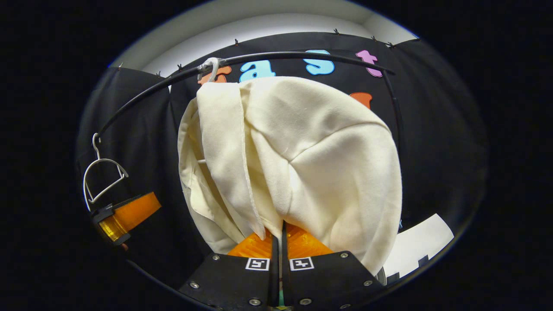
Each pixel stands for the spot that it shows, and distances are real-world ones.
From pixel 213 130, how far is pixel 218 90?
0.056 m

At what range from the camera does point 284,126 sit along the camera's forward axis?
0.124 meters

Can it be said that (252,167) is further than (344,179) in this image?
Yes

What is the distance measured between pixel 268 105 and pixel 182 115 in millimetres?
1151

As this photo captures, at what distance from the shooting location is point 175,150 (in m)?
0.867

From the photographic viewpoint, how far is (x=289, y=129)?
12.4 centimetres

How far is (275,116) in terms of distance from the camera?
122mm

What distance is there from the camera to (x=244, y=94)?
0.432 ft

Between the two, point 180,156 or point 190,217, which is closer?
point 180,156

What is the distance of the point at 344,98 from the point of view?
9.9 centimetres

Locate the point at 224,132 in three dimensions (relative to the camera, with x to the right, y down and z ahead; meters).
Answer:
(-0.051, -0.029, 0.122)

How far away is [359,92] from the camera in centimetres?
67.8

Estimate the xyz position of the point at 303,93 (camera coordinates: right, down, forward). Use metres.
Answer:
(0.023, -0.068, 0.110)

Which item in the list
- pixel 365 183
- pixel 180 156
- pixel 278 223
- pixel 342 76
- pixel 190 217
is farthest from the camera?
pixel 190 217

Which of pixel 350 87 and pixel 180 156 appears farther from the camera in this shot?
pixel 350 87

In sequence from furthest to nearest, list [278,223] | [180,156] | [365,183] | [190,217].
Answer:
[190,217]
[180,156]
[278,223]
[365,183]

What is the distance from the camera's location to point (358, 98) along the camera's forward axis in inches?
27.08

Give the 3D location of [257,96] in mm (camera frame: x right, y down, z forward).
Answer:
(-21, -71, 123)

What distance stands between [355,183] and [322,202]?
39 mm

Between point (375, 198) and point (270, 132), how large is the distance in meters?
0.115

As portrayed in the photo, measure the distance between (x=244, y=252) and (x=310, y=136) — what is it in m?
0.124

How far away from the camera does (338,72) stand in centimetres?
66.9

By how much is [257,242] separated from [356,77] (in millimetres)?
1055
